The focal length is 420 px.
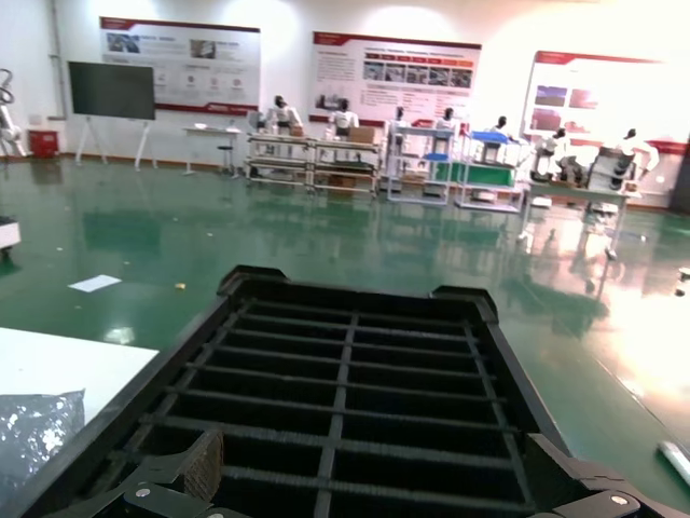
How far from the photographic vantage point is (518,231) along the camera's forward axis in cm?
515.8

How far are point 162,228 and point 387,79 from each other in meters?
4.470

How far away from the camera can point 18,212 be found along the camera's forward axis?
13.428 ft

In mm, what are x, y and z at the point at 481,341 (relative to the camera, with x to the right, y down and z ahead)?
(155, 92, 489)

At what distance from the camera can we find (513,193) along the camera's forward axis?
6525 millimetres

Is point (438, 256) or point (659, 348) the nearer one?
point (659, 348)

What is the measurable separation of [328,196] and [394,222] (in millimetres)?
1551

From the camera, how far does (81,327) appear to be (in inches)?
85.14

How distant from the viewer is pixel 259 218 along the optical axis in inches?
182.90

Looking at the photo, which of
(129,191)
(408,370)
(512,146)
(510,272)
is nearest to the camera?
(408,370)

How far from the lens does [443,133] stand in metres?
6.320

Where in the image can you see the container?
(345,379)

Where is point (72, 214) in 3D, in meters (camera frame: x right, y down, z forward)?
(-2.750, -0.476, 4.192)

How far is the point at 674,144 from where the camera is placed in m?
6.036

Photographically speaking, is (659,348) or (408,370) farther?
(659,348)

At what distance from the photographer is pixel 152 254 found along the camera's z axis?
3.317 metres

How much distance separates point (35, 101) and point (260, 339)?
828.1cm

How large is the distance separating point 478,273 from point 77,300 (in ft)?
9.532
